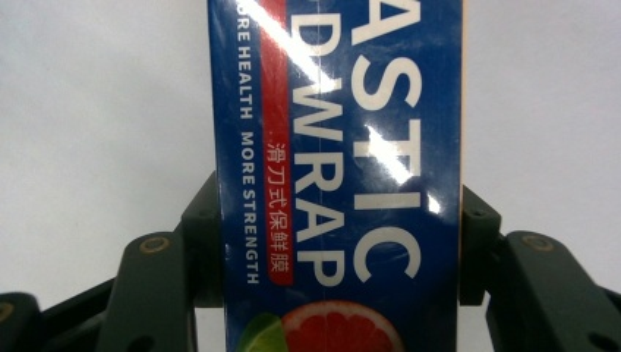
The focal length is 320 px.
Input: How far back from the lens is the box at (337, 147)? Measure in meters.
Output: Approximately 0.069 m.
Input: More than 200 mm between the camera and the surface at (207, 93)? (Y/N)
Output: N
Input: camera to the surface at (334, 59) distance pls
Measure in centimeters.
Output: Roughly 6.7 cm from the viewpoint.
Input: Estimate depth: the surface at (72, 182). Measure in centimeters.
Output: The surface at (72, 182) sits about 12.9 cm away.
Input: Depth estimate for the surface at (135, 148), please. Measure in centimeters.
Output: That's 12.7 cm.
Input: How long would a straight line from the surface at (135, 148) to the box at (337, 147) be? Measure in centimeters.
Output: Roughly 9.6 cm in a straight line.
